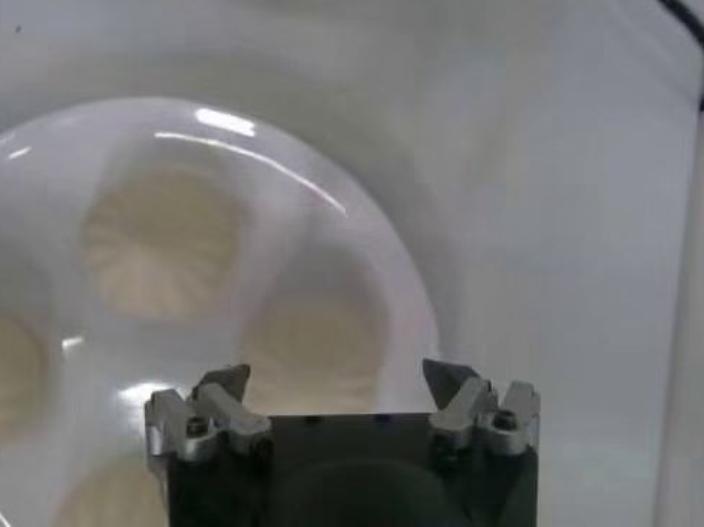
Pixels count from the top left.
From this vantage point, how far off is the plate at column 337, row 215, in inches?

The plate at column 337, row 215 sits 10.6 in from the camera.

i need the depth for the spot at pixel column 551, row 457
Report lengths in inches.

From where the picture was taken, the spot at pixel column 551, row 457 is about 11.8 in away.

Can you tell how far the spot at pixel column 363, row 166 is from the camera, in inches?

Seen from the camera, the spot at pixel column 363, row 166 lies at a depth of 11.5 in.

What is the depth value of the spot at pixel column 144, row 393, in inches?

The distance from the camera to the spot at pixel column 144, row 393 is 10.3 in.

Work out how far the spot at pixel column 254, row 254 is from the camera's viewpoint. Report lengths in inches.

The spot at pixel column 254, row 254 sits 10.7 in from the camera.

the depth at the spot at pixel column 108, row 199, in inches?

From the lens, the spot at pixel column 108, row 199 is about 10.0 in away.

